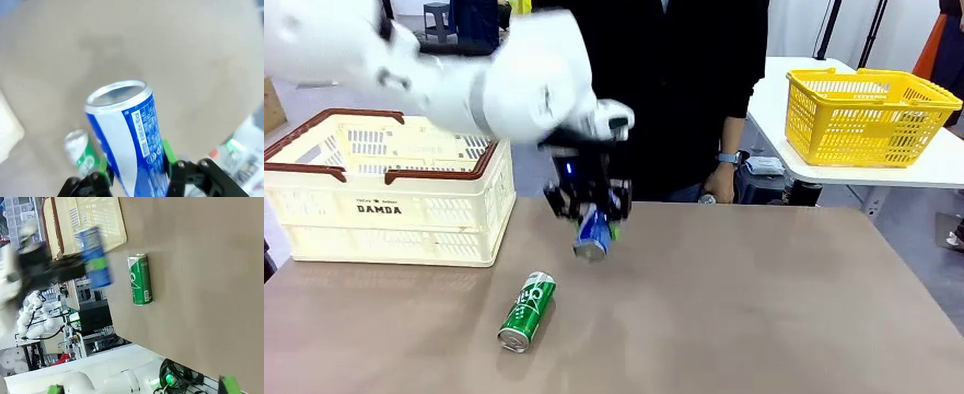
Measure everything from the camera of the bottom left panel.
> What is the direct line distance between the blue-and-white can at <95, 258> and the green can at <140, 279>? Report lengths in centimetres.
Approx. 17.7 cm.
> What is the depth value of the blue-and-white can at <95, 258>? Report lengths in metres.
Approx. 0.582 m.
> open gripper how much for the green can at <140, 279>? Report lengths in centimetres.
Approx. 5.3 cm.
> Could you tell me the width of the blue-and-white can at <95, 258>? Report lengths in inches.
Approx. 2.0 in.
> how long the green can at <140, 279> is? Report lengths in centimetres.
Approx. 13.6 cm.
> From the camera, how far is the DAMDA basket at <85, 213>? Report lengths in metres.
Approx. 0.794 m.
